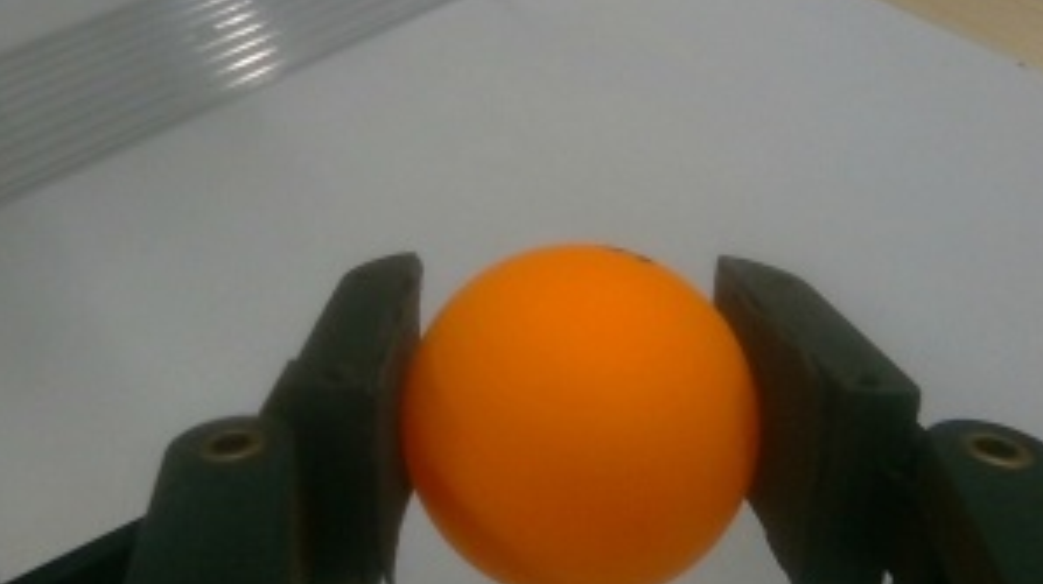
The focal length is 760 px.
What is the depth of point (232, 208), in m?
0.262
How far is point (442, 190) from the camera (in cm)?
26.4
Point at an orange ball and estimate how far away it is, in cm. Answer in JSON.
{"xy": [582, 421], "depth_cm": 6.9}
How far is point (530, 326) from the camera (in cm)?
7.4
